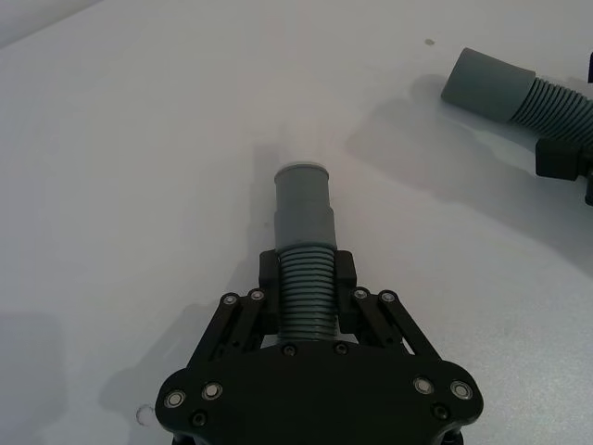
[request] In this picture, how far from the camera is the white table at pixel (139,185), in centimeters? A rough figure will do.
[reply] 19 cm
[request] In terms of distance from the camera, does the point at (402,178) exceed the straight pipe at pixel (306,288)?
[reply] Yes
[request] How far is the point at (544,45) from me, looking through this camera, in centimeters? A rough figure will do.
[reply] 25 cm
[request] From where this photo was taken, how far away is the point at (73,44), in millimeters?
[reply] 228 mm
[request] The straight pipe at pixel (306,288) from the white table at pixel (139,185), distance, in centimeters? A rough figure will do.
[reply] 10 cm
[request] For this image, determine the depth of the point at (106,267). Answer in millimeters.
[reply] 168 mm
